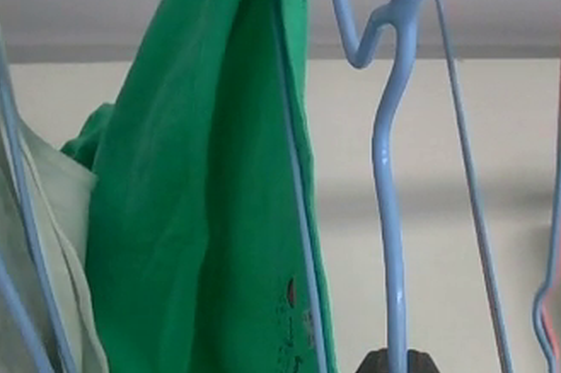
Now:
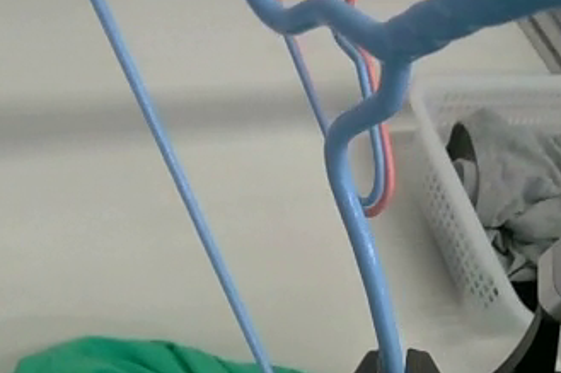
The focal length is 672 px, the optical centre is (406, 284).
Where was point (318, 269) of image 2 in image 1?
[481, 365]
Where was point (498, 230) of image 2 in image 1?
out of view
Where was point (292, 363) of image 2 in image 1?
out of view
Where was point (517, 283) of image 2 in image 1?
out of view
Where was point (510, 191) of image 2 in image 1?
out of view
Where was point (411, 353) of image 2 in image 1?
on the gripper
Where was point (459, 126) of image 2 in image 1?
out of view
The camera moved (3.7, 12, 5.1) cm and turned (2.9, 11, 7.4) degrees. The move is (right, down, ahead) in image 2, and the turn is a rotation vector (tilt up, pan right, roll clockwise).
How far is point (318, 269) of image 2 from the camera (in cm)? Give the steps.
Same point in image 1: (481, 365)
Lens distortion: small
With the camera's turn undone = (481, 365) rotated by (-2.9, -11, -7.4) degrees = (364, 397)
Shift in y = 397 - 269 = 128 px
Pixels from centre = 397 - 284 = 113 px
Depth = (focal length * move down - pixels from centre * move ahead) / shift = (672 * 12 - 113 * 5.1) / 128 = (8064 - 576.3) / 128 = 7487.7 / 128 = 58.5 cm
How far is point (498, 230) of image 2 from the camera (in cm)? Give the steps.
Same point in image 1: out of view, so can't triangulate
Depth by eye ≈ 61.1 cm
